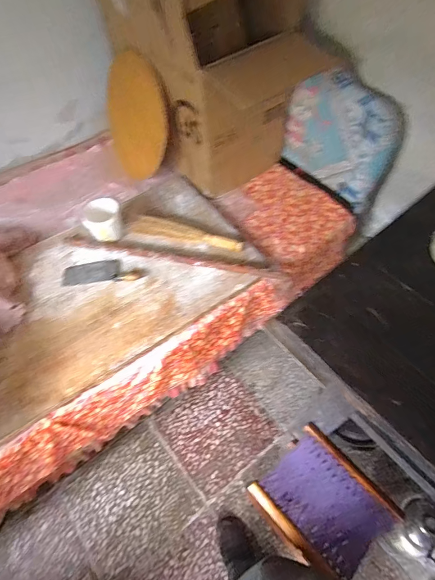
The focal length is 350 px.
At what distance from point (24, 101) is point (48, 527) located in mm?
1763

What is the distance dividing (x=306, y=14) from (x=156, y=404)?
1.46 metres

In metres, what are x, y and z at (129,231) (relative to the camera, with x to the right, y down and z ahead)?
(-0.334, -0.221, 1.320)

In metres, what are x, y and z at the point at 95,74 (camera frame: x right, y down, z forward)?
(-0.561, -0.990, 1.596)

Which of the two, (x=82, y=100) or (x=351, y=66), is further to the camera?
(x=82, y=100)

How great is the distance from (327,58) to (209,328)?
1003mm

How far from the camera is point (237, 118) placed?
1304 millimetres

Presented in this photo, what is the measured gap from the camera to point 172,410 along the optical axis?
1.48 meters

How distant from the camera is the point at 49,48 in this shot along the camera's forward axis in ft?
4.94

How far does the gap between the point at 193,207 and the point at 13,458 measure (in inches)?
40.88

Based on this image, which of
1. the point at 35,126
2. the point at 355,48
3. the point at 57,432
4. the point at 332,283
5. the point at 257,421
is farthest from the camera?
the point at 35,126

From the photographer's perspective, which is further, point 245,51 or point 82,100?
point 82,100

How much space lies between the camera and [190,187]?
59.27 inches

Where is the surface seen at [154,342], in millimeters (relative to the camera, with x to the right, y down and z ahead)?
(-201, 170, 1116)

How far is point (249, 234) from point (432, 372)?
870mm

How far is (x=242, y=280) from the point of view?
122.9 centimetres

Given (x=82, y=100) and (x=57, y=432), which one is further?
(x=82, y=100)

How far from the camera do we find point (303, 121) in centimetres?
139.1

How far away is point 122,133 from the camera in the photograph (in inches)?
60.09

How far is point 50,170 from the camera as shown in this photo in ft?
5.34

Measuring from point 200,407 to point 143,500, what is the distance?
15.50 inches

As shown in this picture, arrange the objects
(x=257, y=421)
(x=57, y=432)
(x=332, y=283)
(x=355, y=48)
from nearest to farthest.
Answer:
(x=332, y=283), (x=57, y=432), (x=355, y=48), (x=257, y=421)

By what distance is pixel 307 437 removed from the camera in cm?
109.2
